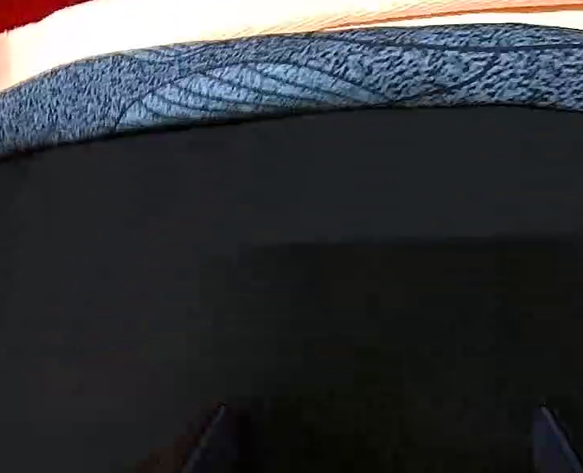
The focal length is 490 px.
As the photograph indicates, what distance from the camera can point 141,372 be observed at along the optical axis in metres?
0.130

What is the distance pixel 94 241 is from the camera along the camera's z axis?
5.96 inches

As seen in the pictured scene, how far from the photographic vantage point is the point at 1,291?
0.152m

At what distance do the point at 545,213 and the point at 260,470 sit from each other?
0.335 ft

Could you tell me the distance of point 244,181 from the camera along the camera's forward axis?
148 millimetres

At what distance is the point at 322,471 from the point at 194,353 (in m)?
0.046

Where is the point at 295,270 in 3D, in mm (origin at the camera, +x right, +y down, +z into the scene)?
(1, 9, 133)

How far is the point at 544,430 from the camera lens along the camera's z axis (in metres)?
0.095

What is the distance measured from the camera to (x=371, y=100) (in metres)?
0.147

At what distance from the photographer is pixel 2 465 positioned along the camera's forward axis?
0.417 feet

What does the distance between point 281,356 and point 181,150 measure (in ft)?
0.248

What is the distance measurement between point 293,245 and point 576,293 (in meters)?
0.077

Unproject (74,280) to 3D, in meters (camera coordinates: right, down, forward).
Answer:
(-0.070, 0.013, 0.147)

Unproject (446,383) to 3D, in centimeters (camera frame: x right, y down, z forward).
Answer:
(3.7, 3.6, 11.2)

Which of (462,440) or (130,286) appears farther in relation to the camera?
(130,286)

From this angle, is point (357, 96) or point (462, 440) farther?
point (357, 96)

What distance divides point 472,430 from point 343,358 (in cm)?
3.7

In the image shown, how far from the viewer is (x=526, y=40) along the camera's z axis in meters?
0.132

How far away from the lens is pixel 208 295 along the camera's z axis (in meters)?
0.135

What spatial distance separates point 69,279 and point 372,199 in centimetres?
9.8
